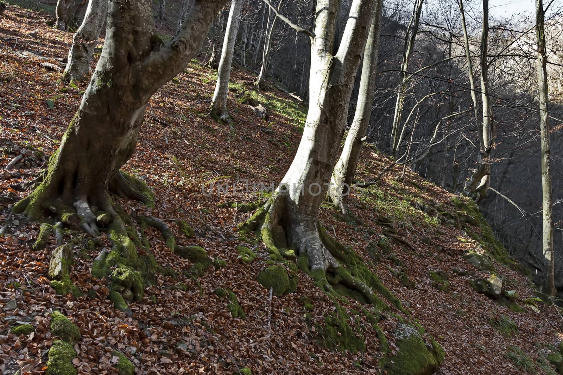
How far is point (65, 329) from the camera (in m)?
2.648
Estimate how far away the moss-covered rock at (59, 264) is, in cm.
325.4
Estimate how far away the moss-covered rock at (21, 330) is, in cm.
248.2
